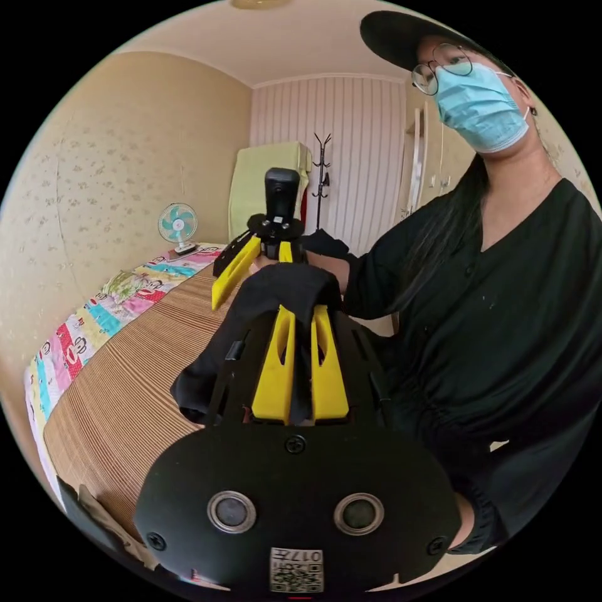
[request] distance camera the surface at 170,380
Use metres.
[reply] 0.46
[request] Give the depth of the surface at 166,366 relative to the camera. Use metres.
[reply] 0.50
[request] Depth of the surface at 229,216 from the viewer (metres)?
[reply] 1.92
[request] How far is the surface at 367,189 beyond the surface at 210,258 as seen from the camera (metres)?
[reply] 0.51
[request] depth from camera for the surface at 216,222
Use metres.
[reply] 1.77
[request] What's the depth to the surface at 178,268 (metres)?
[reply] 1.10
